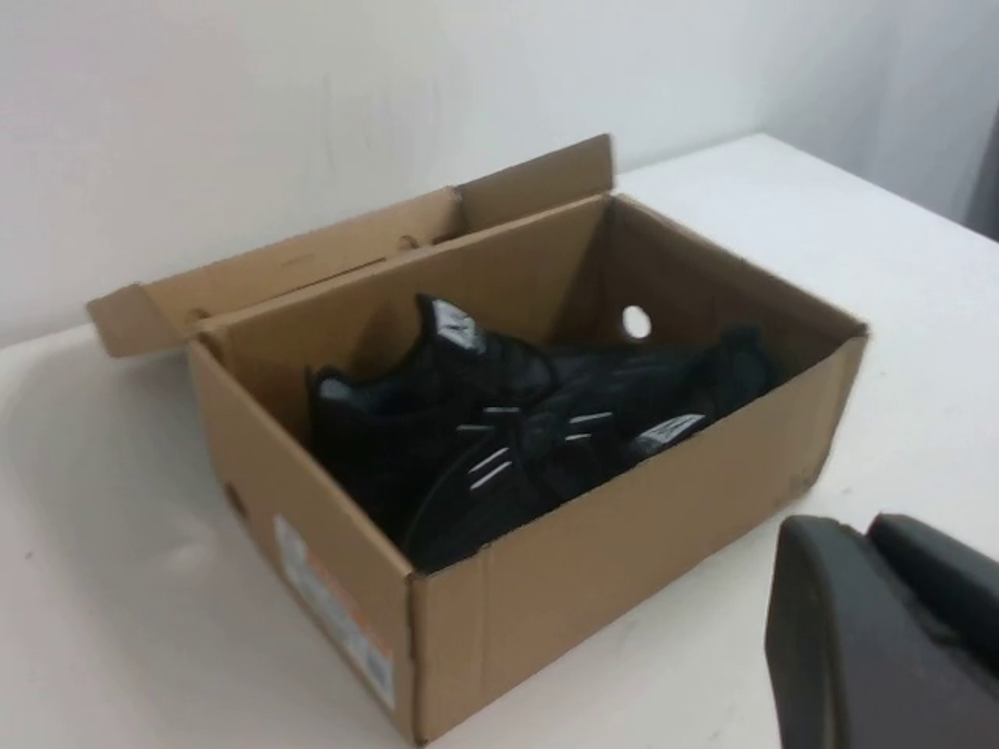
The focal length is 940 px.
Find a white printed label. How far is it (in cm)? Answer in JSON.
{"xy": [317, 585], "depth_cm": 48.0}
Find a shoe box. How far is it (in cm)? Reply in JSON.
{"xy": [533, 245], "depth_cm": 64.4}
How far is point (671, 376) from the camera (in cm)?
56.8
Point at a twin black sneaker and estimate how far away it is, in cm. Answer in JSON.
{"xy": [487, 429], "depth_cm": 55.6}
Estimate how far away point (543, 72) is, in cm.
86.3
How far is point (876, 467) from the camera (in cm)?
64.3
